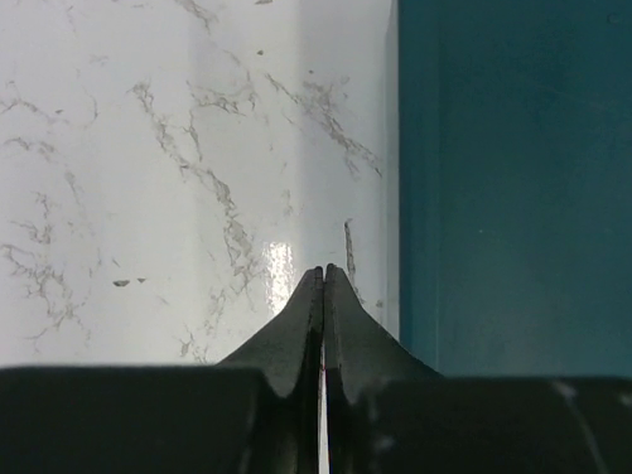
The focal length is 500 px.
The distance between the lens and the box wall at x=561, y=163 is 189mm.
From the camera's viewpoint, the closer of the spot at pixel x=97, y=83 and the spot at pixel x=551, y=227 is the spot at pixel x=551, y=227.
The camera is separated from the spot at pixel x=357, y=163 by 356mm.
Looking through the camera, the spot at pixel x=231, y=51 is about 358mm away.
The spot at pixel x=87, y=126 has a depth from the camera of 371mm.
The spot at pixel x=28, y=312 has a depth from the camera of 386mm.
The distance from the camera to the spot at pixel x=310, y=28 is 352mm.
